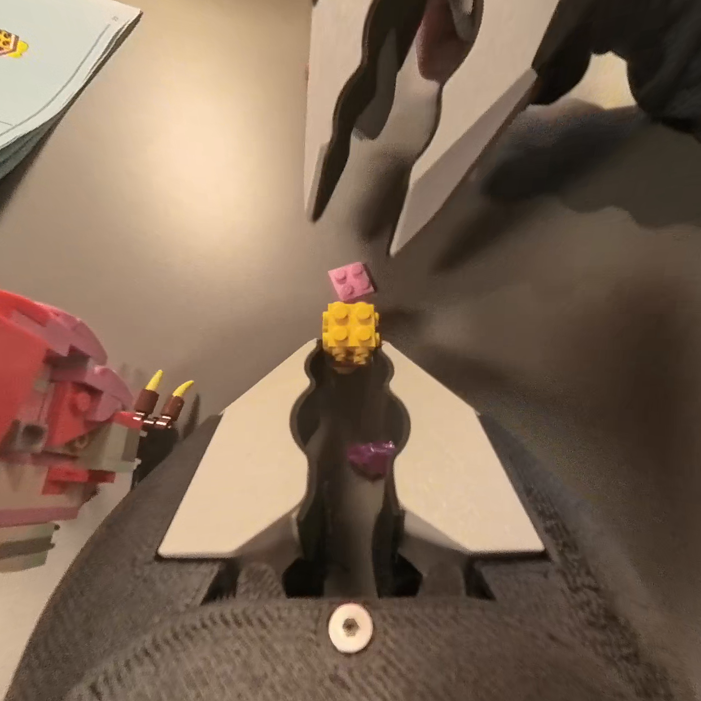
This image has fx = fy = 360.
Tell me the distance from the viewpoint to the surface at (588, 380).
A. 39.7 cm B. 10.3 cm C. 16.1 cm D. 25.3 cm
C

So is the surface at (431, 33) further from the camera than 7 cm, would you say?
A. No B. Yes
B

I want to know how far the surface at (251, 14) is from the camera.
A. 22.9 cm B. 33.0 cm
A

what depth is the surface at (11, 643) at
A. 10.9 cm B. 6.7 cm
A

